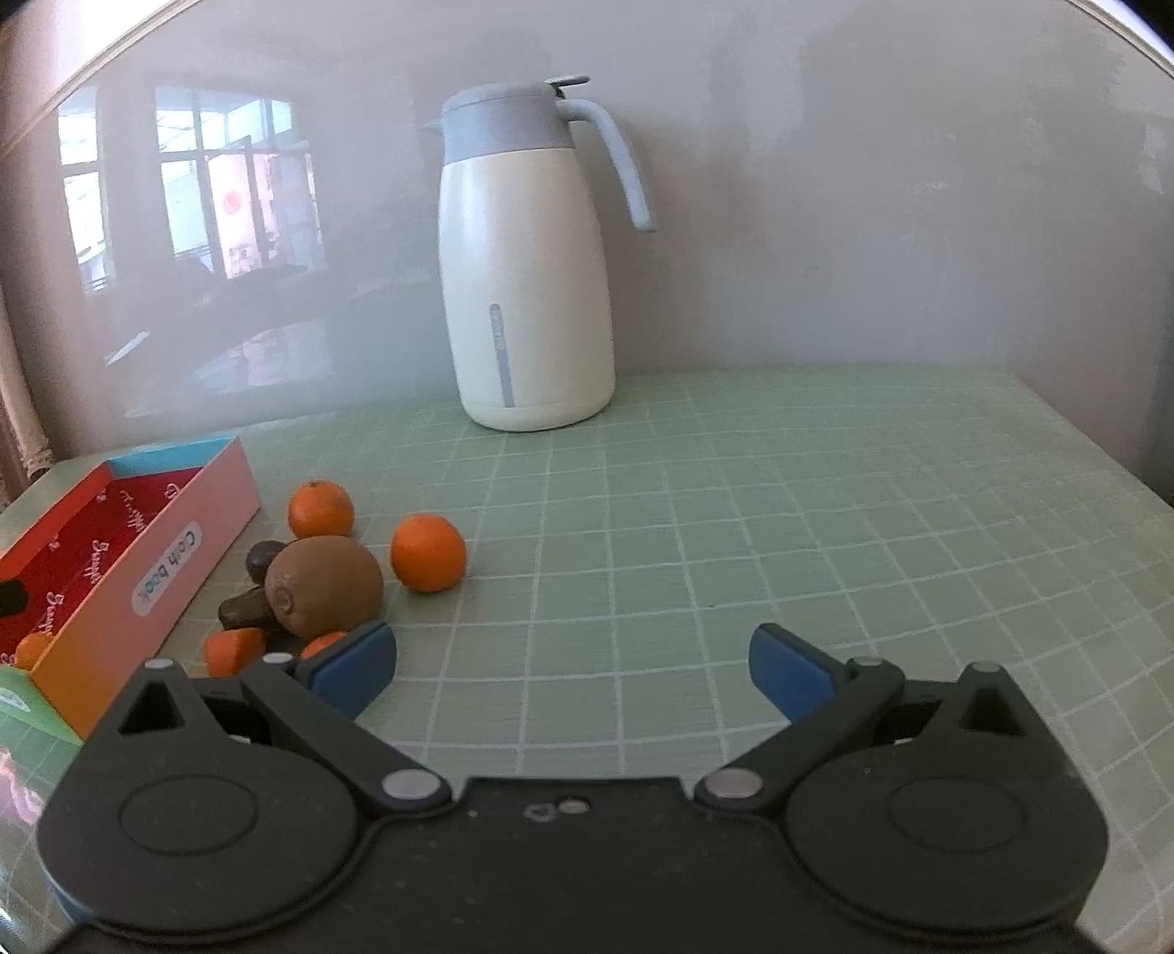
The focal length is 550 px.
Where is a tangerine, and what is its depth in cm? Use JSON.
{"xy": [430, 551], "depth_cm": 25.3}
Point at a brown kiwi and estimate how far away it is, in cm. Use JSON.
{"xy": [323, 584], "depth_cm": 21.3}
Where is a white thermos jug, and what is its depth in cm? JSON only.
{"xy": [523, 273], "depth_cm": 35.6}
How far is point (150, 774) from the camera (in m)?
0.046
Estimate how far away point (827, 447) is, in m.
0.356
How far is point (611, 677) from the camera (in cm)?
21.3
